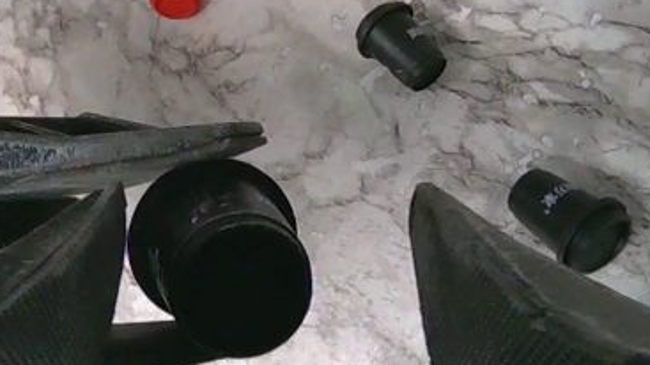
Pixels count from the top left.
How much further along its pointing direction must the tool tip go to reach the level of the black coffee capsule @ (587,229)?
2.5 inches
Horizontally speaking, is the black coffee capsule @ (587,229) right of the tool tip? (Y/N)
Y
